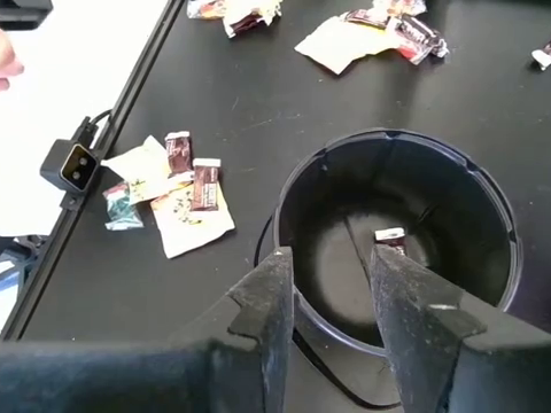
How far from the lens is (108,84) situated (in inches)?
20.06

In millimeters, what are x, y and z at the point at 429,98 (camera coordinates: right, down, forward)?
(199, -140, 468)

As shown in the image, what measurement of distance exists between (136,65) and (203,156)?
0.18 m

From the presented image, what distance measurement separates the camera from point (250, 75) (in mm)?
497

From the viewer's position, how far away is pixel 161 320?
1.255 ft

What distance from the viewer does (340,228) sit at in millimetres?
400

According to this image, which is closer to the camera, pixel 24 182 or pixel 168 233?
pixel 168 233

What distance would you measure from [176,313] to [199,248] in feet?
0.23

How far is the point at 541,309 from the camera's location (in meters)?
0.36

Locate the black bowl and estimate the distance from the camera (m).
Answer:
[467, 212], 0.316 m

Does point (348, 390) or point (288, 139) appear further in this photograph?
point (288, 139)

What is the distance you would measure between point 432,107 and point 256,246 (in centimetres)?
28.2

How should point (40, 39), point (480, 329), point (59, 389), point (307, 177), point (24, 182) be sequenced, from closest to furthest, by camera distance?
point (59, 389) < point (480, 329) < point (307, 177) < point (40, 39) < point (24, 182)

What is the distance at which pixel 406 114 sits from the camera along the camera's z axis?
460 mm

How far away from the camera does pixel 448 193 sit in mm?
329

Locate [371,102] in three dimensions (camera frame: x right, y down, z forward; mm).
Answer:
(123, -133, 469)

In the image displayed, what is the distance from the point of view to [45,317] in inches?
15.38

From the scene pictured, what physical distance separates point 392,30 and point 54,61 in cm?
46.9
